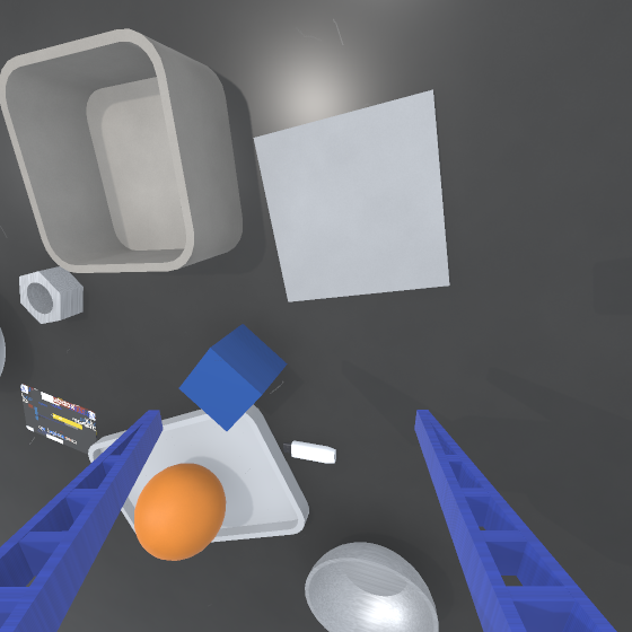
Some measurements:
camera to the cube seen at x=233, y=376 distance pls
Give it in centimeters. Round it. Number only. 23
Please verify whether the lens is less than 73 centimeters from the tray seen at x=234, y=467. (yes/no) yes
Depth reading at the ball seen at x=180, y=511 in centimeters? Round it. Number only. 26
